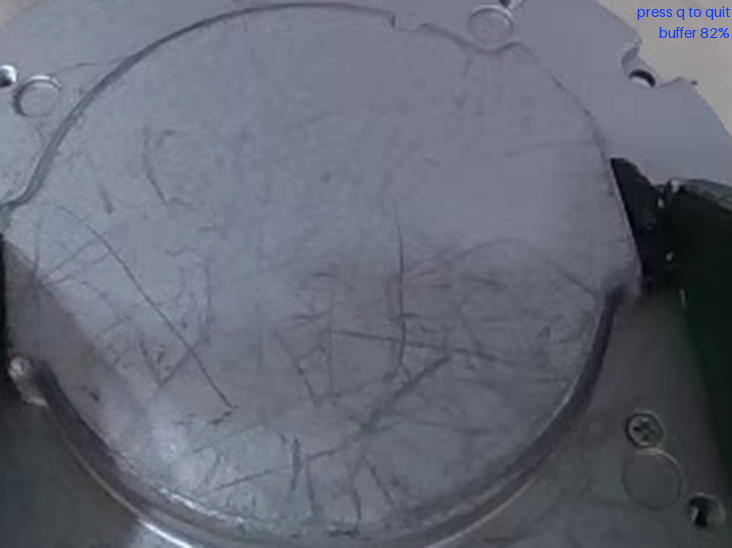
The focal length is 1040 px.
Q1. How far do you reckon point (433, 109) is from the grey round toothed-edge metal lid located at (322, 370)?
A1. 30 mm.

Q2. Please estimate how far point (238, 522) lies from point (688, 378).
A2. 43 mm.

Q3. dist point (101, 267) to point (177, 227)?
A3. 8 mm.

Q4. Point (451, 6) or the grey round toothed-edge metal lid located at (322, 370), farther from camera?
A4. Point (451, 6).

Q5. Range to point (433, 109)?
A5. 106 mm.

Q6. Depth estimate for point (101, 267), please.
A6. 96 mm.

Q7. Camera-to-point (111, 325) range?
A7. 94 mm.

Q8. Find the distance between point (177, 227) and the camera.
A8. 98 mm.

